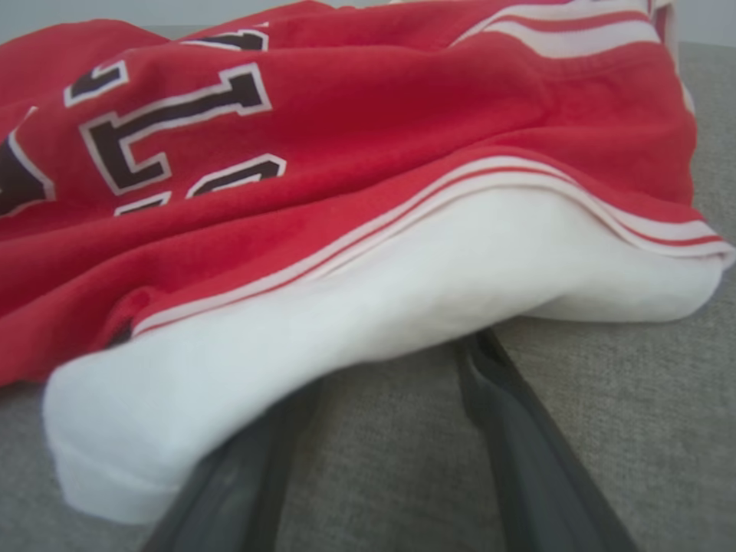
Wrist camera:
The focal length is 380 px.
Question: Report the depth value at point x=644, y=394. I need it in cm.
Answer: Close to 7.4 cm.

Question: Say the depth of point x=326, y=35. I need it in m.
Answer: Depth: 0.135 m.

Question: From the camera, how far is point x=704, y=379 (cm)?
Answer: Roughly 7.4 cm from the viewpoint.

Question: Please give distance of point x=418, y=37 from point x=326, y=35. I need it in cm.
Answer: The distance is about 3.3 cm.

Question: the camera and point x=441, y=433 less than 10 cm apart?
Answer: yes

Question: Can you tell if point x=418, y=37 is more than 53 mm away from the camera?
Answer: yes

